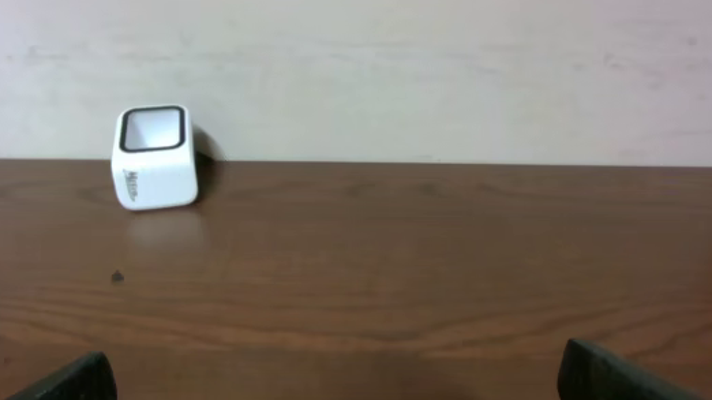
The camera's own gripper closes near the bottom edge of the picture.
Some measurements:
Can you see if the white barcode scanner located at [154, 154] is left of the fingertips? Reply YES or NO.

YES

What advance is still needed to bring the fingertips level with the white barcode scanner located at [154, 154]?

~385 mm

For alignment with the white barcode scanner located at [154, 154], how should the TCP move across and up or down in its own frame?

187 mm left / 58 mm down

